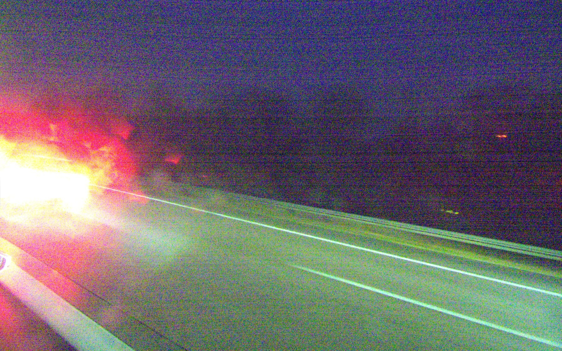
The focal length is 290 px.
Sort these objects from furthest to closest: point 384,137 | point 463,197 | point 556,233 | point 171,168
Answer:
point 171,168, point 384,137, point 463,197, point 556,233

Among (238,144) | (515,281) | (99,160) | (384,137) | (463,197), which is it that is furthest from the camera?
(99,160)

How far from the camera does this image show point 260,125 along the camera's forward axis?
89.1 ft

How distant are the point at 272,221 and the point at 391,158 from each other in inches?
452

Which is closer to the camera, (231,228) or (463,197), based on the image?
(231,228)

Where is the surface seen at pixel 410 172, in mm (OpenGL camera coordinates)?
(8485, 708, -19160)

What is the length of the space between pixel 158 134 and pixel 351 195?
2243 centimetres

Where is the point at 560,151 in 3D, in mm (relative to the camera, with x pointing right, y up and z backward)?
(13321, 1489, -13830)

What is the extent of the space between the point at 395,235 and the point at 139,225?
9502mm

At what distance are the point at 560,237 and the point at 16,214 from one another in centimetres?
1933

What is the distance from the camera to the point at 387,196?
21.1m

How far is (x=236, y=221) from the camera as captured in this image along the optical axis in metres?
11.1

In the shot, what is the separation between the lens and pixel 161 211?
10.7 metres

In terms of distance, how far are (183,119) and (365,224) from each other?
22.9 meters

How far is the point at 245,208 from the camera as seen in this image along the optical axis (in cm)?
1538

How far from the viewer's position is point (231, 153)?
81.7ft

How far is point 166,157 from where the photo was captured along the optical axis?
94.4 ft

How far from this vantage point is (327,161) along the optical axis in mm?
18031

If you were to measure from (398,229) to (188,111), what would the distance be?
25.2 m

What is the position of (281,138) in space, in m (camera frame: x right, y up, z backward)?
(-0.08, 3.71, -24.73)

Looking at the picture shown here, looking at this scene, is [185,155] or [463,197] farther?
[185,155]

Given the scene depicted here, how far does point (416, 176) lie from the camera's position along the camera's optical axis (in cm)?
1862

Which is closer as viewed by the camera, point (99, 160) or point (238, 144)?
point (238, 144)
